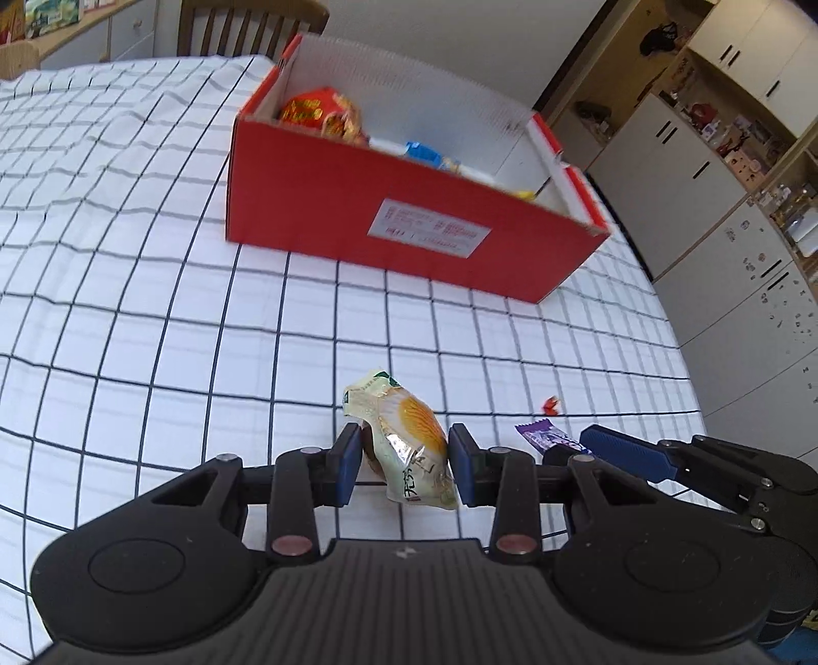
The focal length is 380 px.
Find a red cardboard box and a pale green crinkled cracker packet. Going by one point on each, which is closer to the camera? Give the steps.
Red cardboard box: pixel (305, 192), depth ≈ 22.5 cm
Pale green crinkled cracker packet: pixel (410, 453), depth ≈ 14.1 cm
Compare the depths: 14.1 < 22.5
Closer: pale green crinkled cracker packet
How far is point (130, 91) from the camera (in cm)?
30.6
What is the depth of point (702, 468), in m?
0.14
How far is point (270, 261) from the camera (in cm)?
26.7
